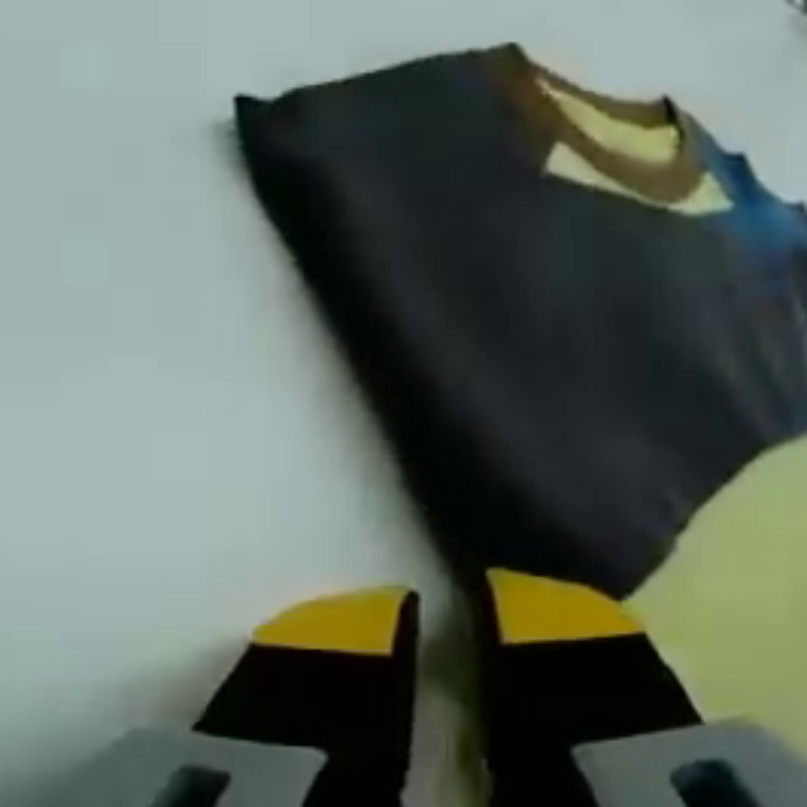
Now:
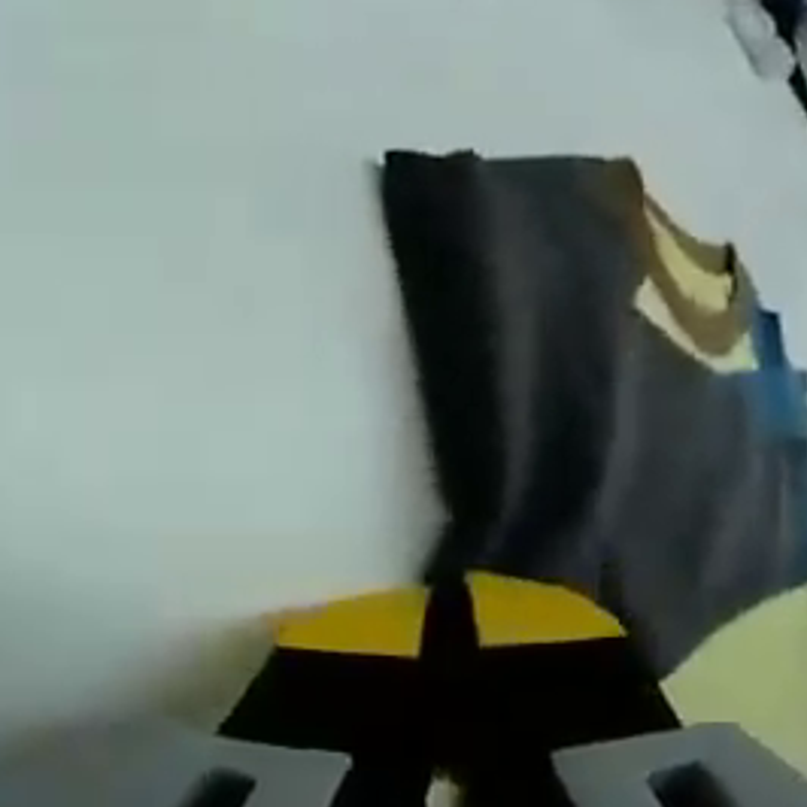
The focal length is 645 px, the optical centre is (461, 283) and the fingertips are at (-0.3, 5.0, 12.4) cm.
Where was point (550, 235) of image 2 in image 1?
[426, 136]
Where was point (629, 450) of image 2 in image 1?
[588, 310]
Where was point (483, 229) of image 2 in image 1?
[339, 151]
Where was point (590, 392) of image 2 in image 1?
[514, 269]
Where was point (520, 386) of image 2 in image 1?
[420, 284]
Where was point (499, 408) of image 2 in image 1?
[400, 309]
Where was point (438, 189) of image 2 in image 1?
[277, 129]
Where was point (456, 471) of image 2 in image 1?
[388, 390]
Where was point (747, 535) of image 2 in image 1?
[764, 366]
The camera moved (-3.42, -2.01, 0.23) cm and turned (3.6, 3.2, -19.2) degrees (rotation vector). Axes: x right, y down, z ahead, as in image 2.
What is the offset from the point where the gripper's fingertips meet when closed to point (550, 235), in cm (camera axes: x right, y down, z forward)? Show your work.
Match in image 1: (426, 136)
Lens distortion: small
Without the rotation = (426, 136) rotated by (-3.6, -3.2, 19.2) degrees = (434, 168)
Shift in x = 434 - 550 = -116 px
Pixels from centre = 434 - 461 = -27 px
Depth = (focal length * move right - pixels from centre * move ahead) / shift = (645 * (-3.42) - (-27) * 0.23) / (-116) = (-2205.9 - (-6.21)) / (-116) = -2199.69 / (-116) = 19.0 cm
Right of the camera = (x - centre x) * depth / focal length = (550 - 461) * 19.0 / 645 = 2.6 cm
Down from the camera = (y - centre y) * depth / focal length = (235 - 283) * 19.0 / 645 = -1.4 cm
Offset = (right, down, depth) - fingertips = (2.6, -1.4, 19.0) - (-0.3, 5.0, 12.4) = (2.9, -6.4, 6.6) cm
Is that point where the fingertips would close? no
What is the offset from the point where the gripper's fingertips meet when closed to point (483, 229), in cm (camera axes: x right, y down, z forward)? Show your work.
Match in image 1: (339, 151)
Lens distortion: small
Without the rotation = (339, 151) rotated by (-3.6, -3.2, 19.2) degrees = (347, 152)
Shift in x = 347 - 483 = -136 px
Pixels from centre = 347 - 461 = -114 px
Depth = (focal length * move right - pixels from centre * move ahead) / shift = (645 * (-3.42) - (-114) * 0.23) / (-136) = (-2205.9 - (-26.22)) / (-136) = -2179.68 / (-136) = 16.0 cm
Right of the camera = (x - centre x) * depth / focal length = (483 - 461) * 16.0 / 645 = 0.5 cm
Down from the camera = (y - centre y) * depth / focal length = (229 - 283) * 16.0 / 645 = -1.3 cm
Offset = (right, down, depth) - fingertips = (0.5, -1.3, 16.0) - (-0.3, 5.0, 12.4) = (0.8, -6.3, 3.6) cm
Is that point where the fingertips would close? no
